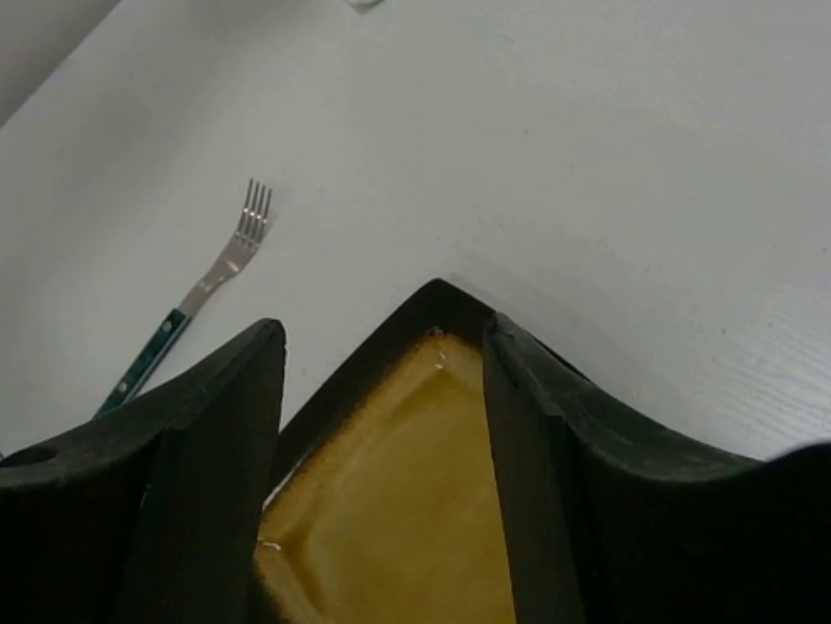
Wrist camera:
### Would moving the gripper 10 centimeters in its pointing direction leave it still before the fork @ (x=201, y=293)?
Yes.

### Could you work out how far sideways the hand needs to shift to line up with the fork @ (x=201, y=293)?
Left by 0.128 meters.

